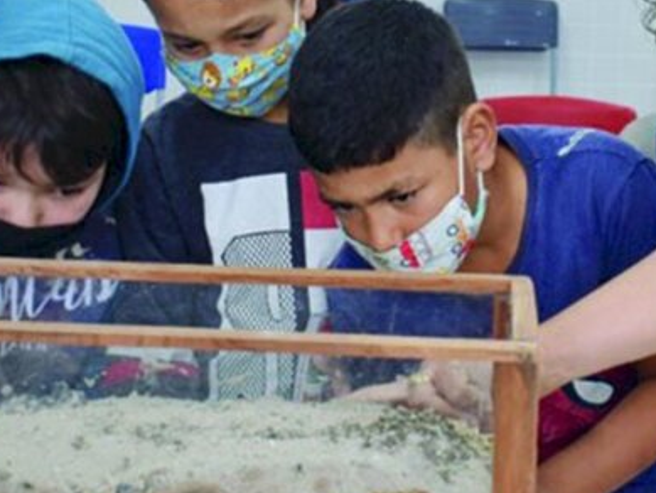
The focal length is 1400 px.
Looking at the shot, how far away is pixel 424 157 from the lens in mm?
1204

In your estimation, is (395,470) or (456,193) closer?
(395,470)

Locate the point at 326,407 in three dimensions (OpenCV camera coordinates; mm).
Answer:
(0, 98, 863)

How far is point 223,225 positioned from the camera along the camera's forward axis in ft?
4.43

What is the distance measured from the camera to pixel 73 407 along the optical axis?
0.89 m

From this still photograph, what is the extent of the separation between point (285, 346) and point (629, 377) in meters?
0.53

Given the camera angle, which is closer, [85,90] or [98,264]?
[98,264]

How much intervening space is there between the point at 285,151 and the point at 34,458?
0.63 metres

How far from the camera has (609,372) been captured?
1262mm

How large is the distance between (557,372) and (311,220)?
12.6 inches

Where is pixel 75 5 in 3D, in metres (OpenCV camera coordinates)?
(-0.23, -0.22, 1.29)

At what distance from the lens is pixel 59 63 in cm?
122

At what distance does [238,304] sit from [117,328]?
0.10 m

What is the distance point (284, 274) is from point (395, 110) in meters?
0.26

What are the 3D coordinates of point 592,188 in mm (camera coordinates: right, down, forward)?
(245, -54, 1276)

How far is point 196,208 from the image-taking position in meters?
1.39

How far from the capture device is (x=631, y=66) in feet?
17.1

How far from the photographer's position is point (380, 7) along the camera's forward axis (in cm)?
127

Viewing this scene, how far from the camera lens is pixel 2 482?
0.90 m

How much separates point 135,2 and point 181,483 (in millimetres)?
4466

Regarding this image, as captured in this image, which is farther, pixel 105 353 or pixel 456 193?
pixel 456 193
